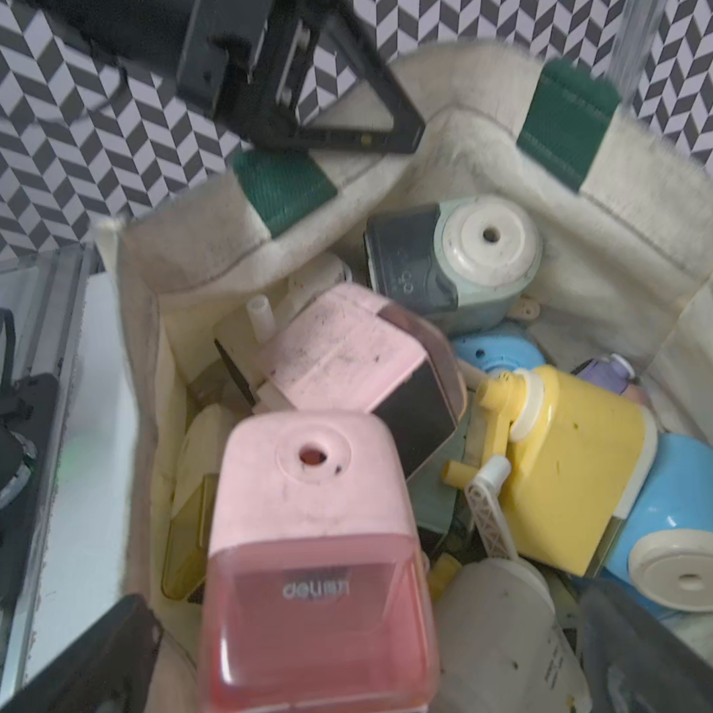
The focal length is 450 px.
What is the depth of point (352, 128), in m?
0.205
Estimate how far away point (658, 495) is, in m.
0.198
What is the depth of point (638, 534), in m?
0.198
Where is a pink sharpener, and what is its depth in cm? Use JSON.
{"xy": [319, 644], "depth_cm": 11.0}
